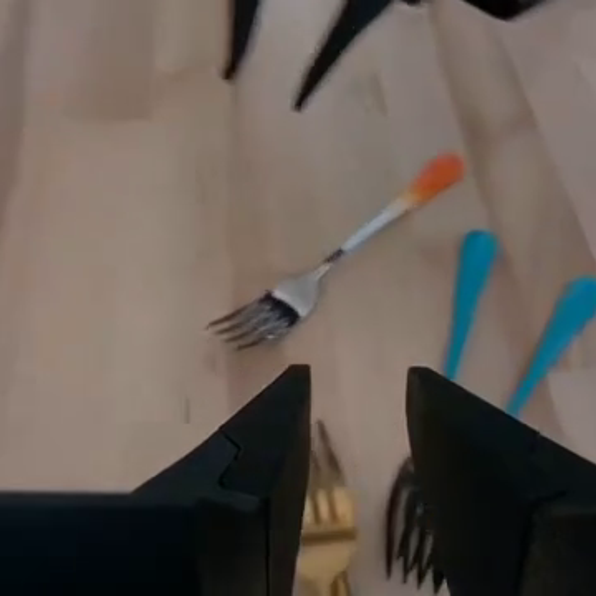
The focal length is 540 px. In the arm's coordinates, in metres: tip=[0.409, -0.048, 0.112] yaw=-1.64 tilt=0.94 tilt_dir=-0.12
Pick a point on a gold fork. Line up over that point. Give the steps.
Gold fork: pixel (331, 532)
Where the gripper would land: (329, 510)
Offset right in the image: about 0.001 m
Offset up in the image: about -0.008 m
Image right, in the arm's axes = (cos(yaw), sin(yaw)) = (cos(-1.64), sin(-1.64)) = (-0.069, -0.998)
Image up, in the arm's axes = (-sin(yaw), cos(yaw)) = (0.998, -0.069)
Move = offset right * image right + offset up * image up = 0.001 * (-0.069, -0.998) + (-0.008) * (0.998, -0.069) = (-0.008, 0.000) m
Target = tip + move = (0.409, -0.048) + (-0.008, 0.000) = (0.401, -0.048) m
Length of the move = sqrt((-0.008)^2 + 0.000^2) = 0.008 m
Lined up to begin with (within 0.02 m)? 0.008 < 0.02, so yes
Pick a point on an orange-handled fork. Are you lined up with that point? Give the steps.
Orange-handled fork: pixel (265, 320)
Where the gripper would land: (329, 510)
Offset right in the image: about -0.028 m
Offset up in the image: about 0.084 m
Image right, in the arm's axes = (cos(yaw), sin(yaw)) = (cos(-1.64), sin(-1.64)) = (-0.069, -0.998)
Image up, in the arm's axes = (-sin(yaw), cos(yaw)) = (0.998, -0.069)
Move = offset right * image right + offset up * image up = -0.028 * (-0.069, -0.998) + 0.084 * (0.998, -0.069) = (0.086, 0.022) m
Target = tip + move = (0.409, -0.048) + (0.086, 0.022) = (0.495, -0.026) m
Length of the move = sqrt(0.086^2 + 0.022^2) = 0.089 m
Lined up (within 0.02 m)? 0.089 >= 0.02, so no
